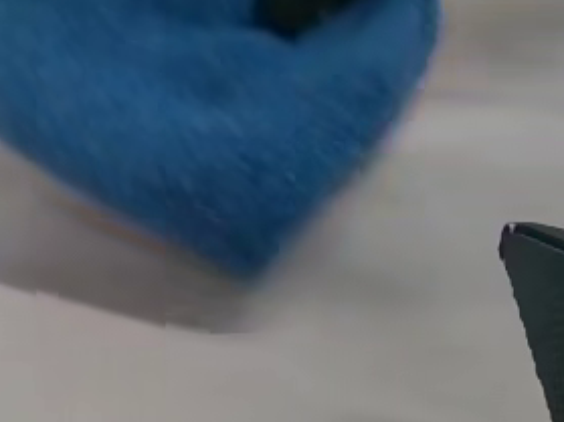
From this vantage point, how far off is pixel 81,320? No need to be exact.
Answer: 5 inches
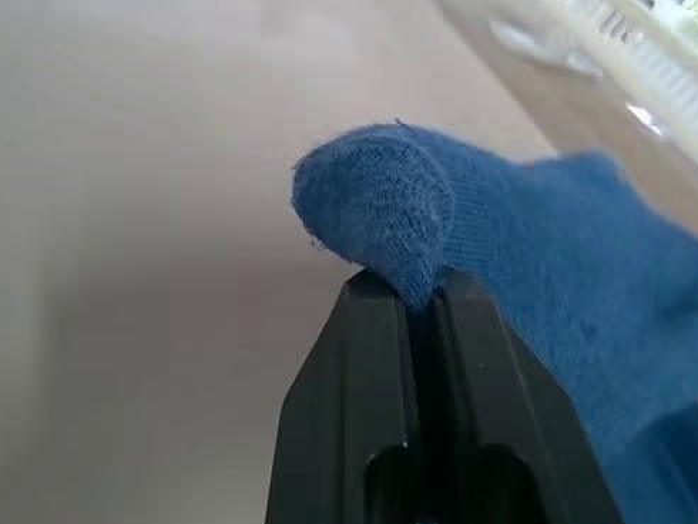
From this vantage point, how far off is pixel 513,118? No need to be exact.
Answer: 15 inches
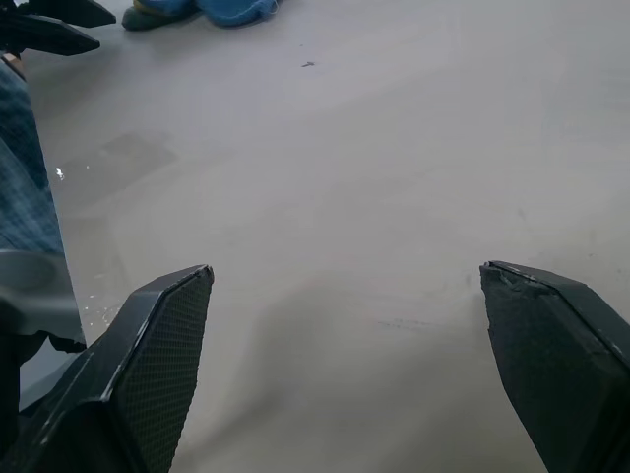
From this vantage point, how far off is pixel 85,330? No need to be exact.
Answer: 6 inches
